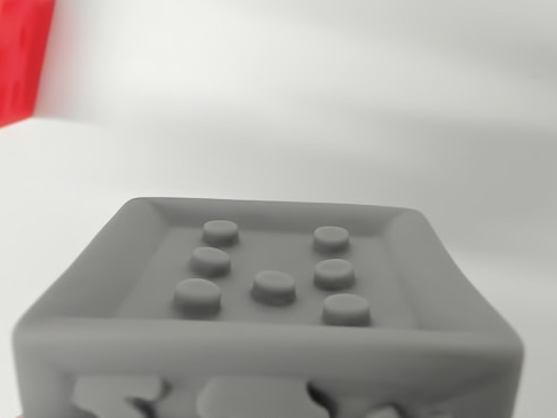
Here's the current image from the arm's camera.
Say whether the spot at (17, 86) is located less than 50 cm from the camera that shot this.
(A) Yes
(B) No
A
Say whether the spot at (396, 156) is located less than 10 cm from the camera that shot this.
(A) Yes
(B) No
B
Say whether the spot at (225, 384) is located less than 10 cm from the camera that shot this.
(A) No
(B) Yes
B
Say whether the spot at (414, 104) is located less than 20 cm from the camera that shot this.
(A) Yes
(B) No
B
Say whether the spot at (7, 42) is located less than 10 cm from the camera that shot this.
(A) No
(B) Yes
A
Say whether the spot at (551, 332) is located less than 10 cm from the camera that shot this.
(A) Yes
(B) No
B
